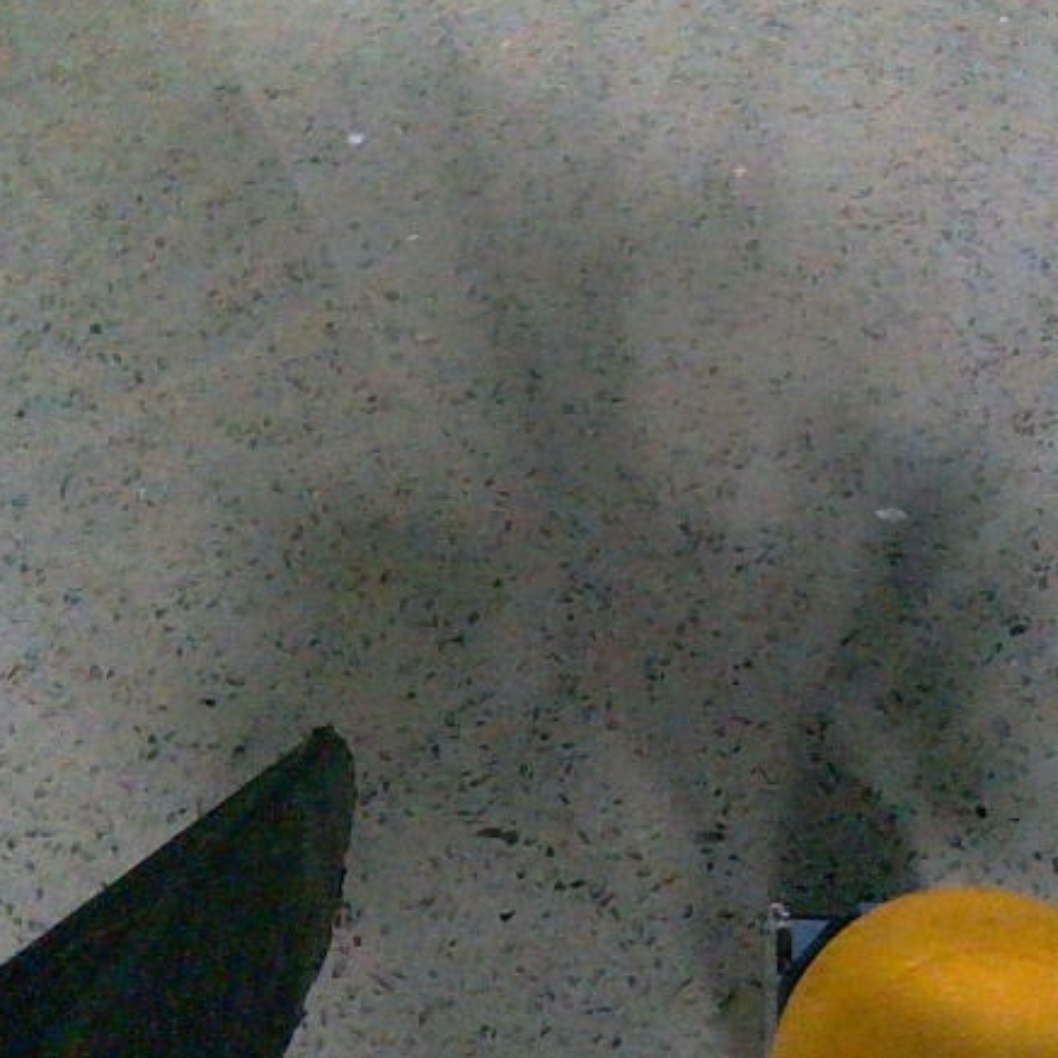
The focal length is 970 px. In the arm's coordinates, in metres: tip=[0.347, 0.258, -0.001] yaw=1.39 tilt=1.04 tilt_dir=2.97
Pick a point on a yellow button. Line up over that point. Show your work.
Yellow button: pixel (989, 1018)
Where the gripper would land: (708, 872)
Offset right in the image ≈ 0.017 m
Offset up in the image ≈ -0.025 m
Image right, in the arm's axes = (cos(yaw), sin(yaw)) = (cos(1.39), sin(1.39)) = (0.180, 0.984)
Image up, in the arm's axes = (-sin(yaw), cos(yaw)) = (-0.984, 0.180)
Move = offset right × image right + offset up × image up = 0.017 × (0.180, 0.984) + (-0.025) × (-0.984, 0.180) = (0.028, 0.012) m
Goal = tip + move = (0.347, 0.258) + (0.028, 0.012) = (0.375, 0.270) m
Length of the move = √(0.028² + 0.012²) = 0.030 m
Lined up before moving (within 0.02 m)? 0.030 ≥ 0.02, so no
